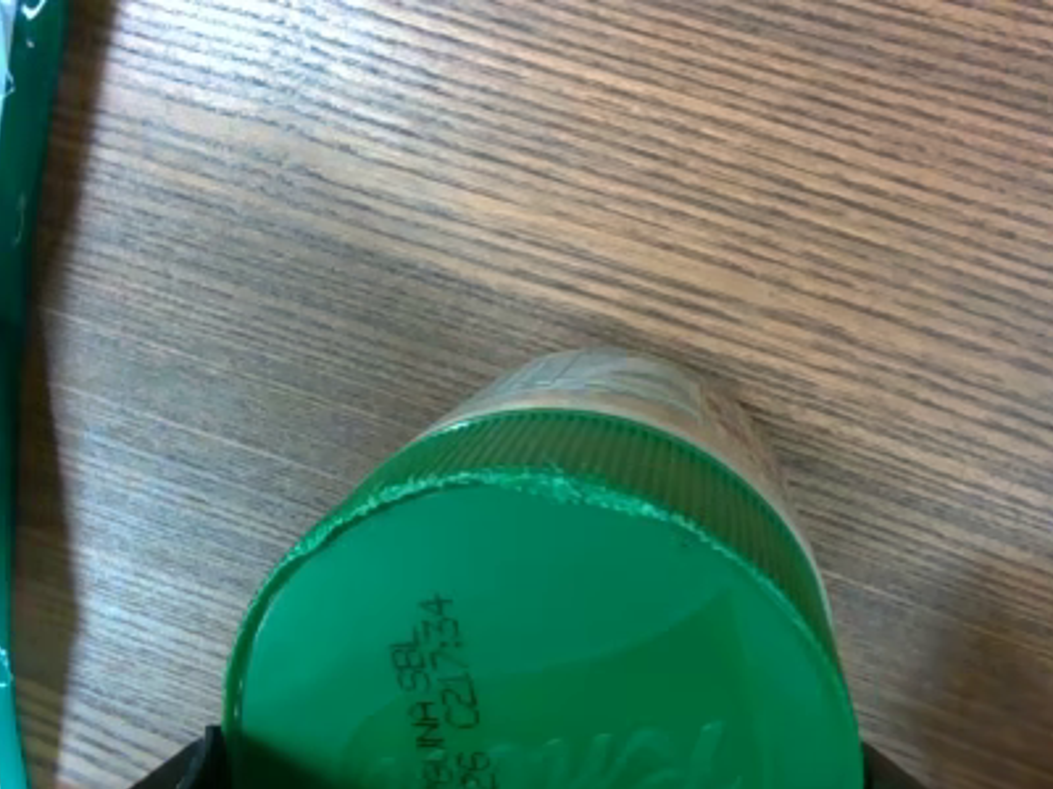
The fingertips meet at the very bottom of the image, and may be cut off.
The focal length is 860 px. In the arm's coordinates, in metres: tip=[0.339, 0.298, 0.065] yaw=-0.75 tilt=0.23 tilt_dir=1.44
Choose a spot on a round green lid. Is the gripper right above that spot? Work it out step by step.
Round green lid: pixel (488, 632)
Spot straight below the gripper: (532, 784)
Offset right in the picture ≈ -0.003 m
Offset up in the picture ≈ 0.023 m
Picture right, in the arm's axes = (cos(yaw), sin(yaw)) = (cos(-0.75), sin(-0.75)) = (0.732, -0.682)
Picture up, in the arm's axes = (-sin(yaw), cos(yaw)) = (0.682, 0.732)
Move = offset right × picture right + offset up × picture up = -0.003 × (0.732, -0.682) + 0.023 × (0.682, 0.732) = (0.013, 0.019) m
Target = tip + move = (0.339, 0.298) + (0.013, 0.019) = (0.352, 0.317) m
Length of the move = √(0.013² + 0.019²) = 0.023 m
Lined up (within 0.02 m)? 0.023 ≥ 0.02, so no
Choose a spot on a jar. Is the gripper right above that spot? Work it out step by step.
Jar: pixel (543, 711)
Spot straight below the gripper: (532, 784)
Offset right in the picture ≈ 0.002 m
Offset up in the picture ≈ 0.015 m
Picture right, in the arm's axes = (cos(yaw), sin(yaw)) = (cos(-0.75), sin(-0.75)) = (0.732, -0.682)
Picture up, in the arm's axes = (-sin(yaw), cos(yaw)) = (0.682, 0.732)
Move = offset right × picture right + offset up × picture up = 0.002 × (0.732, -0.682) + 0.015 × (0.682, 0.732) = (0.012, 0.010) m
Target = tip + move = (0.339, 0.298) + (0.012, 0.010) = (0.351, 0.308) m
Length of the move = √(0.012² + 0.010²) = 0.016 m
Lined up (within 0.02 m)? 0.016 < 0.02, so yes
